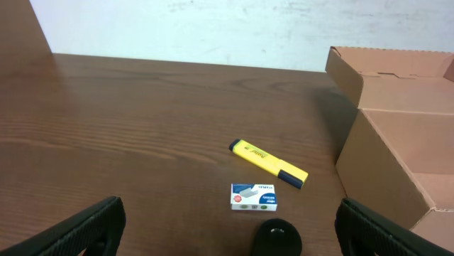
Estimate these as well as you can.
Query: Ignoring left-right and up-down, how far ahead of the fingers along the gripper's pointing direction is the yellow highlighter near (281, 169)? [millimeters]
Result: 180 mm
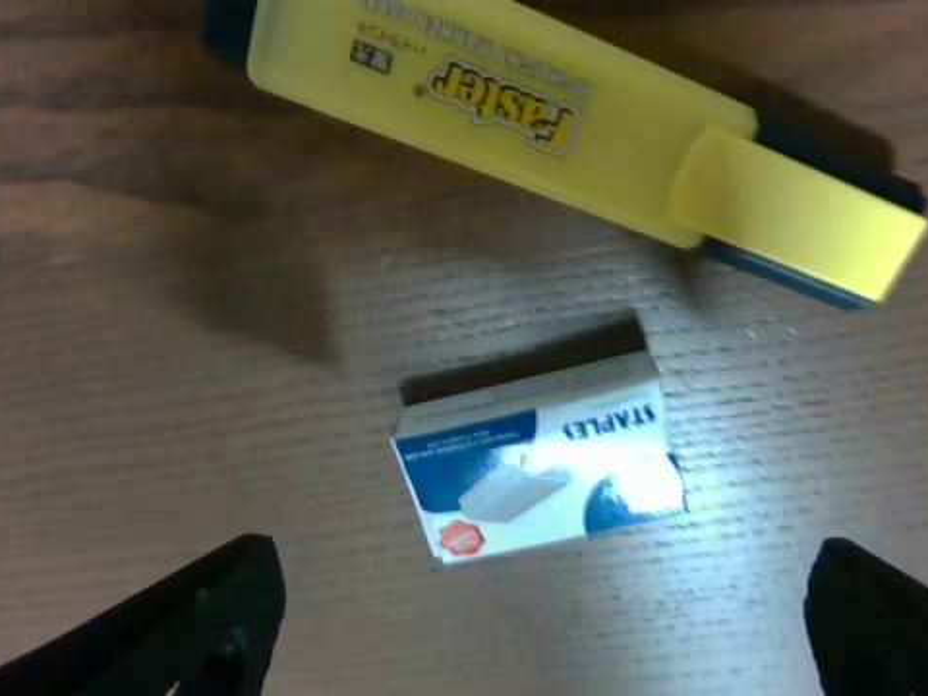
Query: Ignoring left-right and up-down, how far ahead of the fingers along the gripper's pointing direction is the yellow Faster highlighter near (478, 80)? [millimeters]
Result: 31 mm
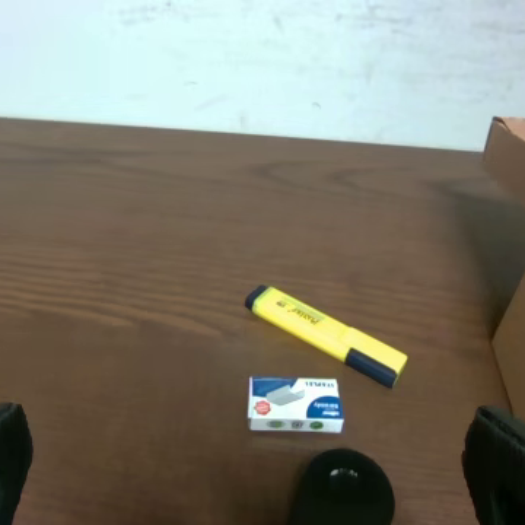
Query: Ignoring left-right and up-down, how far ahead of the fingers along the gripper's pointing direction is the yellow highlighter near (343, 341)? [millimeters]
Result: 185 mm
